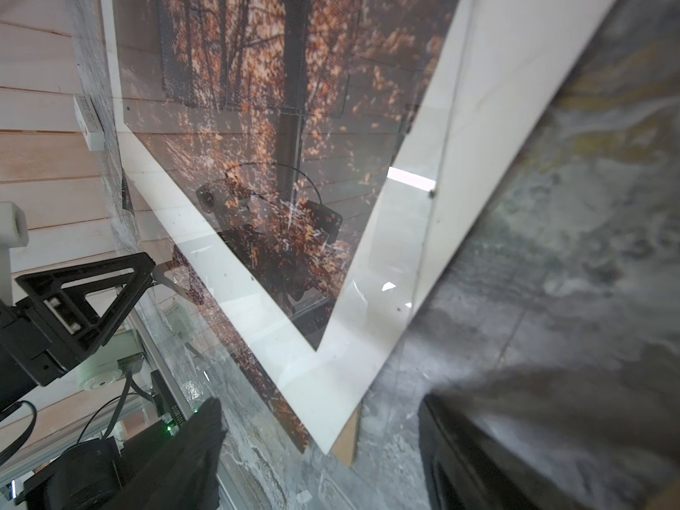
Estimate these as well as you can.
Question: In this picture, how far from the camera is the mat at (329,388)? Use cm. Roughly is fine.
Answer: Roughly 13 centimeters.

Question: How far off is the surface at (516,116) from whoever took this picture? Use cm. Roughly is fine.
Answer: Roughly 6 centimeters.

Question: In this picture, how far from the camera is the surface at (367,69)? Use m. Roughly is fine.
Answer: Roughly 0.08 meters.

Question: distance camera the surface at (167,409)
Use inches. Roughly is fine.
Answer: Roughly 15 inches.

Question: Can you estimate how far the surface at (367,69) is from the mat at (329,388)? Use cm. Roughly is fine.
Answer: Roughly 12 centimeters.

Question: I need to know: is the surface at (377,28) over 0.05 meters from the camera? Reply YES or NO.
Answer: YES.

